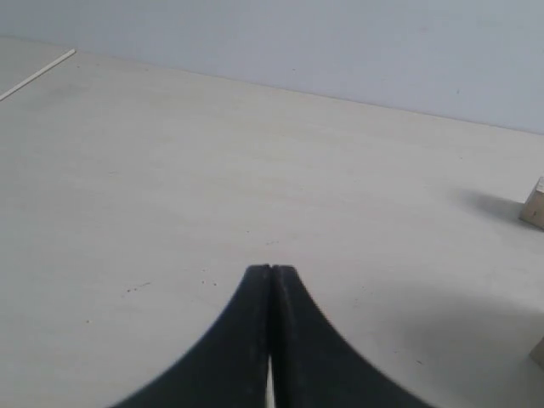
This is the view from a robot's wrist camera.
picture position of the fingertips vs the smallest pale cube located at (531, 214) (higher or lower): Lower.
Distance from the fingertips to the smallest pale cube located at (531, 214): 435 mm.
